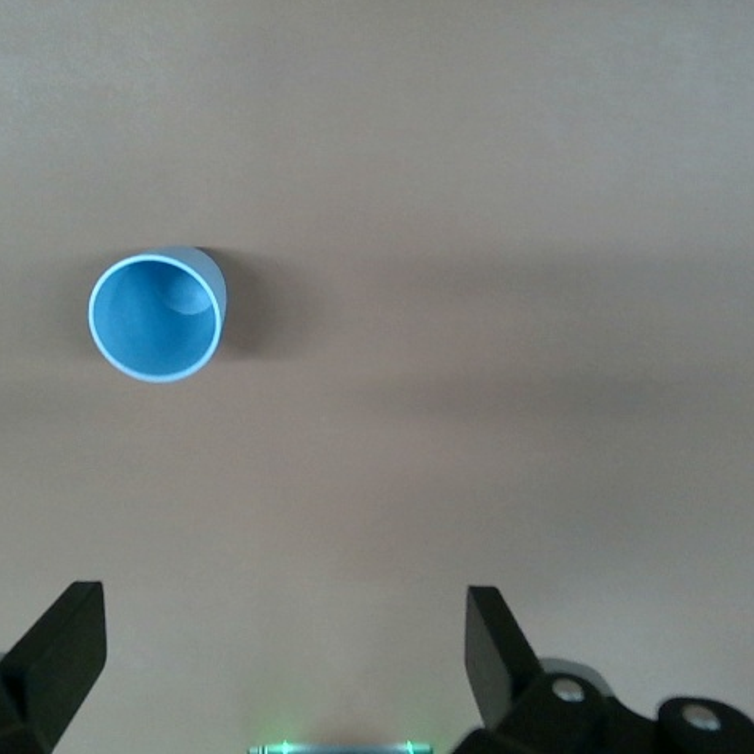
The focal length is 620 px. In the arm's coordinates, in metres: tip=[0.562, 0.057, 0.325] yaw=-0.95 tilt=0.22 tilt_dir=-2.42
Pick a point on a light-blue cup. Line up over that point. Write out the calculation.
Light-blue cup: at (156, 309)
Going straight down, the gripper lands at: (302, 311)
Offset right in the picture ≈ -0.108 m
Offset up in the picture ≈ 0.007 m
Picture right, in the arm's axes = (cos(yaw), sin(yaw)) = (cos(-0.95), sin(-0.95)) = (0.582, -0.813)
Picture up, in the arm's axes = (-sin(yaw), cos(yaw)) = (0.813, 0.582)
Move = offset right × picture right + offset up × picture up = -0.108 × (0.582, -0.813) + 0.007 × (0.813, 0.582) = (-0.057, 0.092) m
New position = tip + move = (0.562, 0.057) + (-0.057, 0.092) = (0.505, 0.149) m
Length of the move = √((-0.057)² + 0.092²) = 0.108 m
Lined up before moving (within 0.02 m)? 0.108 ≥ 0.02, so no
